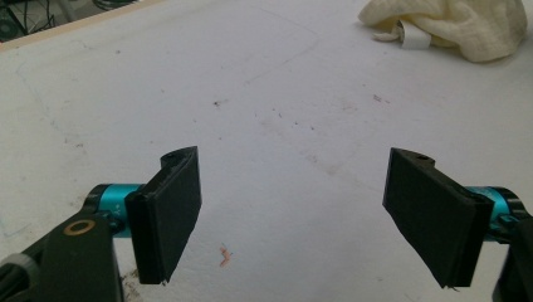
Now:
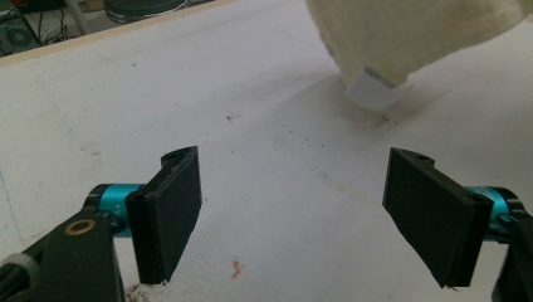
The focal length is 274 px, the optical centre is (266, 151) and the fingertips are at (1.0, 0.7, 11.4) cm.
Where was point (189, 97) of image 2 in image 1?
[175, 84]
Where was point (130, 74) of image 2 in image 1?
[114, 62]
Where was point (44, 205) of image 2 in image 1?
[28, 200]
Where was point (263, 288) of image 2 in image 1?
[251, 275]
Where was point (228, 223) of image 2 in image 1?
[215, 211]
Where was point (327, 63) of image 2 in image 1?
[318, 43]
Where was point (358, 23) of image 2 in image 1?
out of view
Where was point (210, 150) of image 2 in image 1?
[197, 137]
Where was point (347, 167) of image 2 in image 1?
[337, 150]
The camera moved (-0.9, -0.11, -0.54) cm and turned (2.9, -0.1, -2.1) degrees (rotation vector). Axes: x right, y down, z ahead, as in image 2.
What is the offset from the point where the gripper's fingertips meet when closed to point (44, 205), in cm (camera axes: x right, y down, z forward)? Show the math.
Match in image 1: (28, 200)
Lens distortion: small
Corrected for the turn = (28, 200) rotated by (-2.9, 0.1, 2.1) degrees = (25, 206)
Disparity in x = 25 − 44 = -19 px
Pixels from centre = 25 − 266 = -241 px
Depth = (focal length × move right − pixels from centre × move ahead) ÷ disparity = (274 × (-0.9) − (-241) × (-0.54)) ÷ (-19) = (-246.6 − 130.14) ÷ (-19) = -376.74 ÷ (-19) = 19.8 cm
Right of the camera ≈ -16.3 cm
Down from the camera ≈ 4.0 cm
Offset = (right, down, depth) − fingertips = (-16.3, 4.0, 19.8) − (1.0, 0.7, 11.4) = (-17.3, 3.3, 8.4) cm
Between the fingers? no
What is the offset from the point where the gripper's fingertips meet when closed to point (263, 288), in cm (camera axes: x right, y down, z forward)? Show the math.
Match in image 1: (251, 275)
Lens distortion: small
Corrected for the turn = (251, 275) rotated by (-2.9, 0.1, 2.1) degrees = (246, 291)
Disparity in x = 246 − 263 = -17 px
Pixels from centre = 246 − 266 = -20 px
Depth = (focal length × move right − pixels from centre × move ahead) ÷ disparity = (274 × (-0.9) − (-20) × (-0.54)) ÷ (-17) = (-246.6 − 10.8) ÷ (-17) = -257.4 ÷ (-17) = 15.1 cm
Right of the camera = (x − centre x) × depth ÷ focal length = (263 − 266) × 15.1 ÷ 274 = -0.2 cm
Down from the camera = (y − centre y) × depth ÷ focal length = (288 − 151) × 15.1 ÷ 274 = 7.5 cm
Offset = (right, down, depth) − fingertips = (-0.2, 7.5, 15.1) − (1.0, 0.7, 11.4) = (-1.2, 6.8, 3.7) cm
Between the fingers? no
